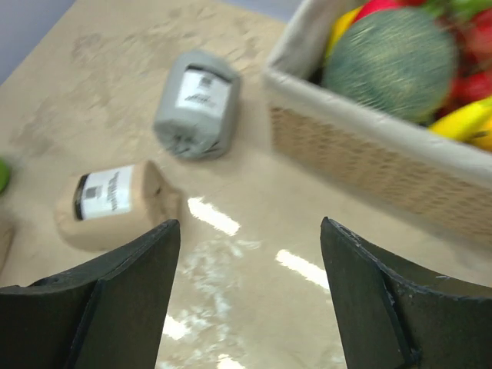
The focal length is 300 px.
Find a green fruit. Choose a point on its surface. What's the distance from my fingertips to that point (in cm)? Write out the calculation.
Where the fingertips would meet: pixel (249, 225), depth ≈ 14.9 cm
Green fruit: pixel (393, 63), depth ≈ 25.5 cm
Ahead = object depth - fingertip depth = 25.5 - 14.9 = 10.6 cm
Right of the fingertips ≈ 12.2 cm
Down from the fingertips ≈ -12.5 cm
Distance = √(ahead² + right² + down²) = √(10.6² + 12.2² + (-12.5)²) = 20.4 cm
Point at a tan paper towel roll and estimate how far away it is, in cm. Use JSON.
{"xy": [106, 207], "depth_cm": 34.4}
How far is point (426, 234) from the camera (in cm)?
39.7
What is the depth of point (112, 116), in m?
0.51
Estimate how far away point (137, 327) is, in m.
0.10
